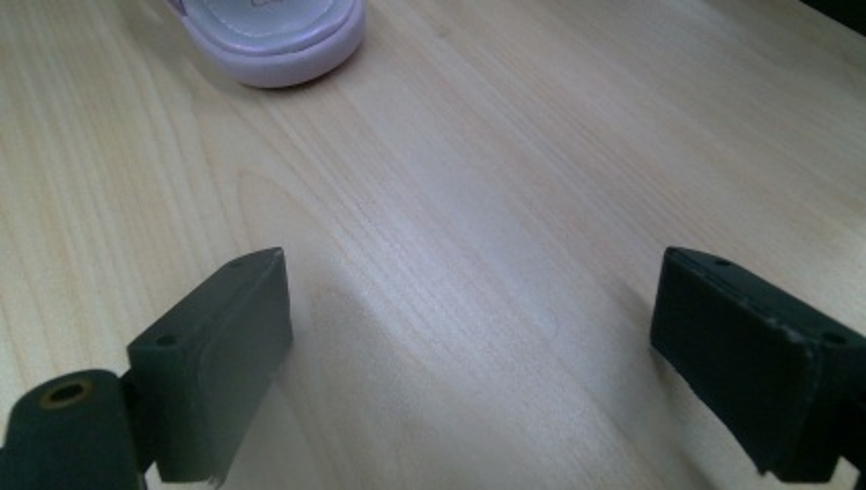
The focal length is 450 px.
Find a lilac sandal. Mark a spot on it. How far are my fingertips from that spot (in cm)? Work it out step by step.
Where the fingertips would meet: pixel (467, 270), depth ≈ 11.2 cm
Lilac sandal: pixel (278, 41), depth ≈ 12.8 cm
Forward = object depth − fingertip depth = 12.8 − 11.2 = 1.6 cm
Right of the fingertips ≈ -5.3 cm
Down from the fingertips ≈ -6.5 cm
Distance = √(forward² + right² + down²) = √(1.6² + (-5.3)² + (-6.5)²) = 8.5 cm
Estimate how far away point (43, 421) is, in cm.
4.8
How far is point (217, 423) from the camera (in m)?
0.060
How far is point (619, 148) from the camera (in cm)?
12.7
